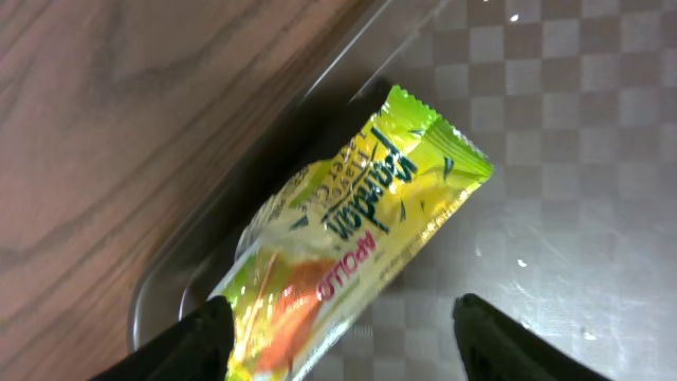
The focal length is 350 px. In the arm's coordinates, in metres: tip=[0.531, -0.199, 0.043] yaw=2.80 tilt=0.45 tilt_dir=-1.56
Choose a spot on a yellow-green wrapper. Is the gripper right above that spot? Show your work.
Yellow-green wrapper: pixel (363, 200)
Going straight down, the gripper lands at: (347, 291)
Gap right in the image ≈ 0.004 m
Gap up in the image ≈ 0.030 m
Image right, in the arm's axes = (cos(yaw), sin(yaw)) = (cos(2.80), sin(2.80)) = (-0.942, 0.335)
Image up, in the arm's axes = (-sin(yaw), cos(yaw)) = (-0.335, -0.942)
Move = gap right × image right + gap up × image up = 0.004 × (-0.942, 0.335) + 0.030 × (-0.335, -0.942) = (-0.014, -0.027) m
New position = tip + move = (0.531, -0.199) + (-0.014, -0.027) = (0.517, -0.226) m
Length of the move = √((-0.014)² + (-0.027)²) = 0.030 m
Lined up (within 0.02 m)? 0.030 ≥ 0.02, so no
